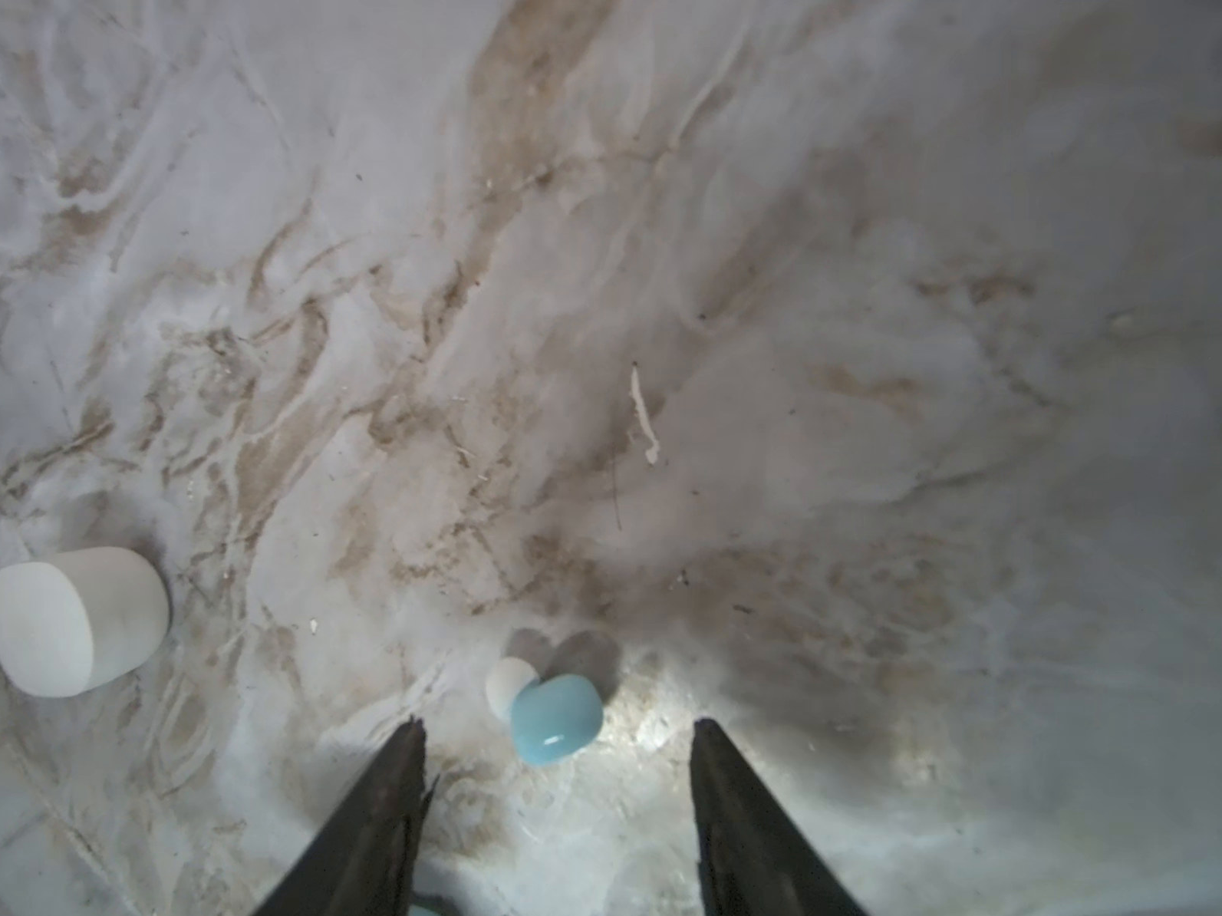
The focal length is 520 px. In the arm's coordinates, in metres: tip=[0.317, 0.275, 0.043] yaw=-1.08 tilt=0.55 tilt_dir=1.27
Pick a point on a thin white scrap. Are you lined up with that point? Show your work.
Thin white scrap: pixel (643, 416)
Going straight down, the gripper lands at: (584, 716)
Error right in the picture ≈ 0.009 m
Error up in the picture ≈ 0.057 m
Picture right, in the arm's axes = (cos(yaw), sin(yaw)) = (cos(-1.08), sin(-1.08)) = (0.471, -0.882)
Picture up, in the arm's axes = (-sin(yaw), cos(yaw)) = (0.882, 0.471)
Move = error right * picture right + error up * picture up = 0.009 * (0.471, -0.882) + 0.057 * (0.882, 0.471) = (0.055, 0.019) m
Goal = tip + move = (0.317, 0.275) + (0.055, 0.019) = (0.372, 0.294) m
Length of the move = sqrt(0.055^2 + 0.019^2) = 0.058 m
Lined up (within 0.02 m)? 0.058 >= 0.02, so no
